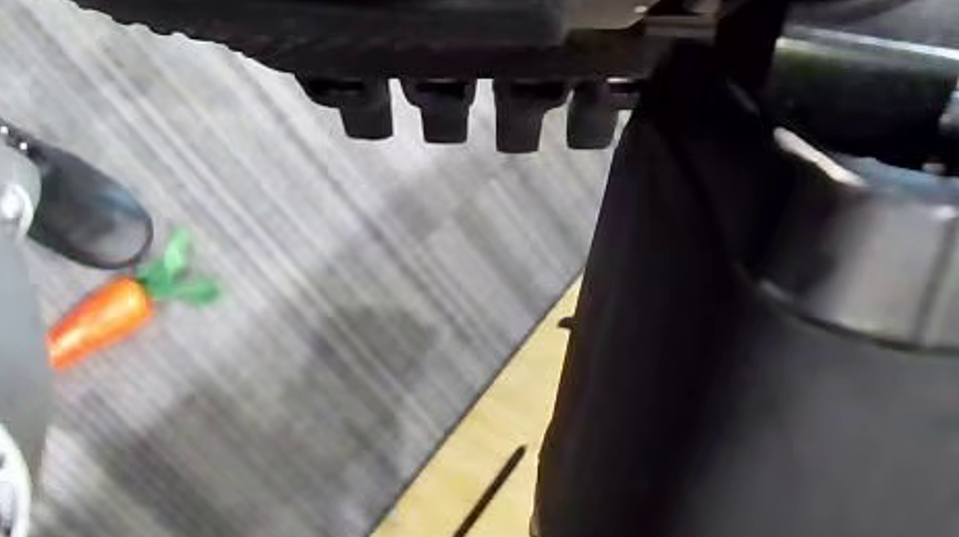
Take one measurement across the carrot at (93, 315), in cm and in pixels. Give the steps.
Real size ≈ 4.4 cm
Edges: (85, 299), (109, 345)
Size in the image = √((109 - 85)² + (345 - 299)²) = 52 px
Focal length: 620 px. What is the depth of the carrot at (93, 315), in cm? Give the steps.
Depth = focal length × real size / size in the image = 620 × 4.4 / 52 = 52.5 cm
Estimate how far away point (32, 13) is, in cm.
51.8
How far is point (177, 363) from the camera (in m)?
0.577
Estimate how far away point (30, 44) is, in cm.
51.7
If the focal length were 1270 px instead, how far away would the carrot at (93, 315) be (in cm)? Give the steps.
Depth = focal length × real size / size in the image = 1270 × 4.4 / 52 = 107.5 cm
